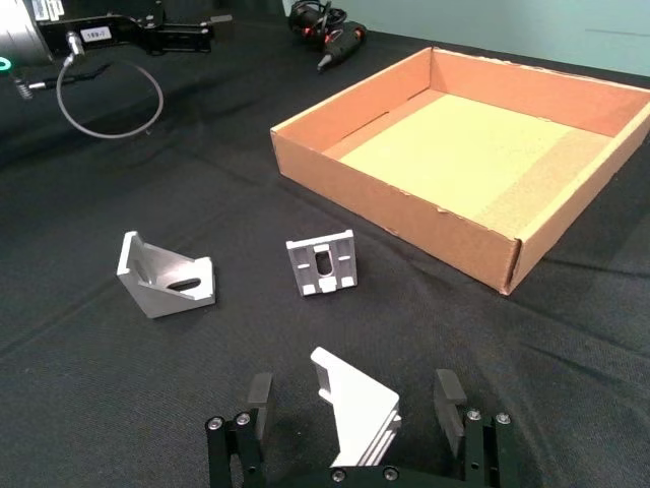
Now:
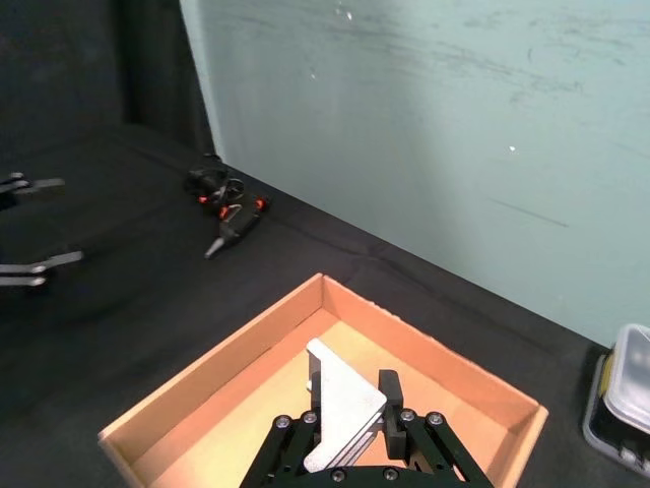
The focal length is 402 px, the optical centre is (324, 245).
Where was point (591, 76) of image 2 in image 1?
out of view
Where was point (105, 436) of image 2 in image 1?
[274, 131]
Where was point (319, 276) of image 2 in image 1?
[427, 49]
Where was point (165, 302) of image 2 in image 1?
[288, 99]
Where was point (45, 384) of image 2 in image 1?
[207, 144]
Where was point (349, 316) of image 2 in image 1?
[458, 84]
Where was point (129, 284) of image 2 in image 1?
[255, 92]
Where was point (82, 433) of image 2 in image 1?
[245, 162]
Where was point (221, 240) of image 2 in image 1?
[329, 56]
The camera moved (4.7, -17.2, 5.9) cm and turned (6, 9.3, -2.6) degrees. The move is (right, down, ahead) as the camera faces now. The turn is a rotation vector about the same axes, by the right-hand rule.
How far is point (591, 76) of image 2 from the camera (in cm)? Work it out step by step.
In image 1: out of view, so can't triangulate
Depth by eye ≈ 48.0 cm
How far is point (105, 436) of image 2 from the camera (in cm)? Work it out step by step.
In image 1: (274, 131)
Lens distortion: small
Without the rotation = (274, 131) rotated by (-6, -9.3, 2.6) degrees = (212, 169)
Shift in y = 169 − 436 = -267 px
Pixels from centre = 169 − 245 = -76 px
Depth = (focal length × move down − pixels from centre × move ahead) ÷ shift = (402 × (-17.2) − (-76) × 5.9) ÷ (-267) = (-6914.4 − (-448.4)) ÷ (-267) = -6466 ÷ (-267) = 24.2 cm
